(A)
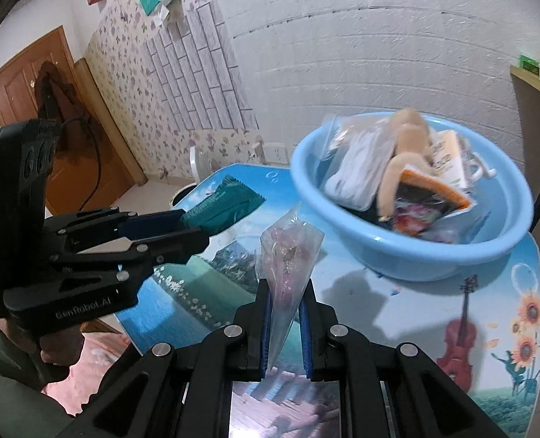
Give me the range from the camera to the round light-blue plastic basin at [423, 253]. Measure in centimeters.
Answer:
11.1 cm.
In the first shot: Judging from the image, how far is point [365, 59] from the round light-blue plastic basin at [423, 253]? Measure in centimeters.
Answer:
62.7 cm.
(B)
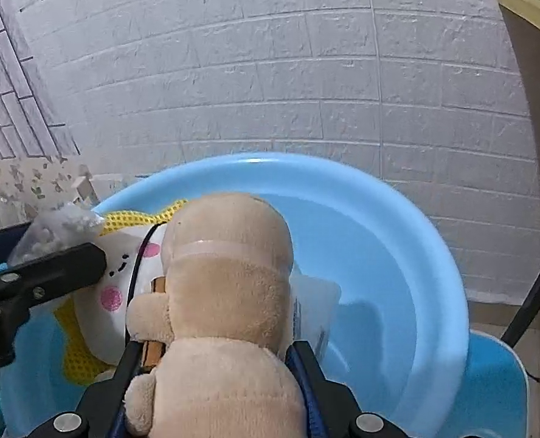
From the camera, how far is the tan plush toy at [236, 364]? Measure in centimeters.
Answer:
8.3 cm.
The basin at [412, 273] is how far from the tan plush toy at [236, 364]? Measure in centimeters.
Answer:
14.2 cm.
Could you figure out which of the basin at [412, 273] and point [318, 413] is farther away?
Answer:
The basin at [412, 273].
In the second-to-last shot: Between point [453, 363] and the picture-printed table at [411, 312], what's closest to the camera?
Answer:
Point [453, 363].
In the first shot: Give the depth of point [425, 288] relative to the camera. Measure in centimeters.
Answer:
18.1 cm.
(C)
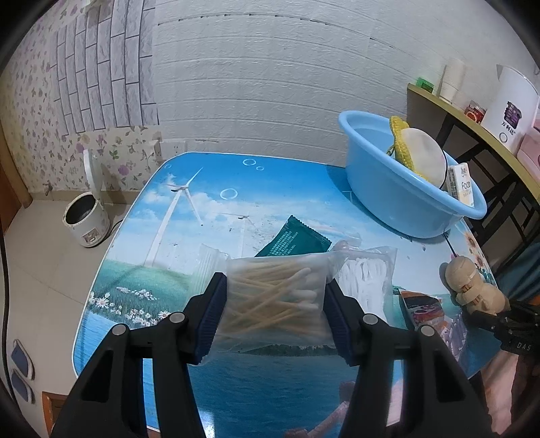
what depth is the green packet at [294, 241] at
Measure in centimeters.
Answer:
19.9 cm.
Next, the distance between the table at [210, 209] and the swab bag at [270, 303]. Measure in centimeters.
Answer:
15.3 cm.
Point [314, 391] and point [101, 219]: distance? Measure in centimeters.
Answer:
103.6 cm.
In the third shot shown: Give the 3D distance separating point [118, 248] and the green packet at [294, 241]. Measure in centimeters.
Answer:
18.6 cm.
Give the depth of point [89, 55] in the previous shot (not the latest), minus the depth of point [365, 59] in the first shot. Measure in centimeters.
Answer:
14.6 cm.
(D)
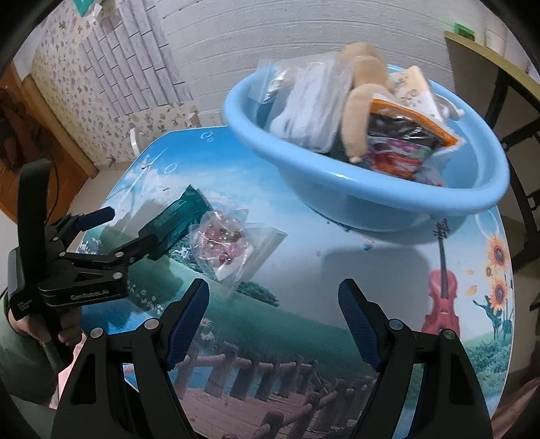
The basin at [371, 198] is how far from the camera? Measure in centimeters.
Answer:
7.8 cm.
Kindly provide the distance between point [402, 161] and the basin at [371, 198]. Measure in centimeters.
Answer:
3.4 cm.
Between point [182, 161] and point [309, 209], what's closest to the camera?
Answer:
Point [309, 209].
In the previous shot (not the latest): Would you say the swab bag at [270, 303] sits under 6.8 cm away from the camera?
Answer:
No.
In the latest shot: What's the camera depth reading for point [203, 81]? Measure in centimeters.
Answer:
60.5 cm.
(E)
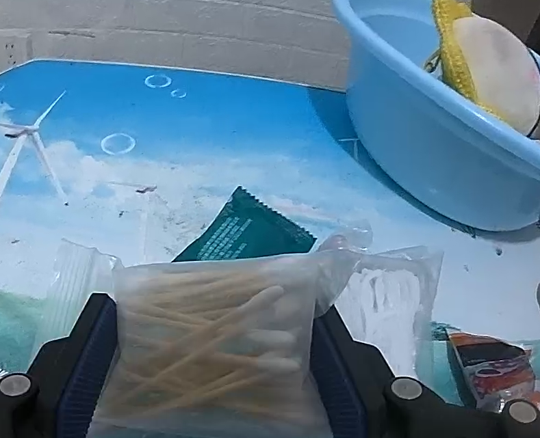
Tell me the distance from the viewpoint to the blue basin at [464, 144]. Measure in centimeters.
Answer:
21.0 cm.
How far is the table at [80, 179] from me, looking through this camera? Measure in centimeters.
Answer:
22.3 cm.
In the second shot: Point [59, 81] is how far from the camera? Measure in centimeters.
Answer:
69.6 cm.
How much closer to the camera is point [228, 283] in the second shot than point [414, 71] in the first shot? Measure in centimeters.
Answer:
33.6 cm.
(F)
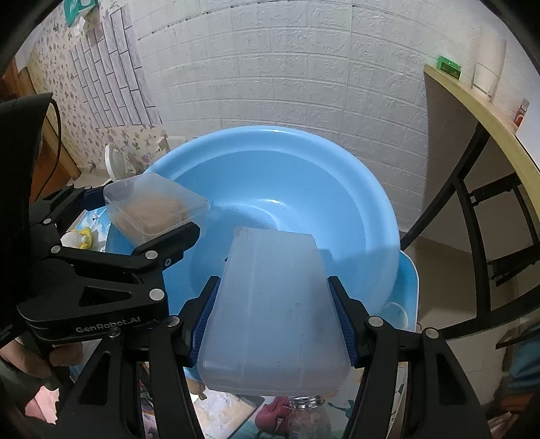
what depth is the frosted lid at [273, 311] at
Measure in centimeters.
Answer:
9.9 cm.
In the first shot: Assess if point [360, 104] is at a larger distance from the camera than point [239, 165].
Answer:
Yes.
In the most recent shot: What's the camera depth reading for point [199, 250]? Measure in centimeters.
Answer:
22.4 cm.
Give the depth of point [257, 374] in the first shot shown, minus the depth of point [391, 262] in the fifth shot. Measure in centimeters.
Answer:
-13.0 cm.
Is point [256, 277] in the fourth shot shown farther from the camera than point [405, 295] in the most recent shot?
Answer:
No.
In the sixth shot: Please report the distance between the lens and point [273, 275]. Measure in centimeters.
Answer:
11.6 cm.
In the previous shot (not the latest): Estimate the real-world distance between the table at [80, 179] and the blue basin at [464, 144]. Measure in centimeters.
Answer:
21.6 cm.
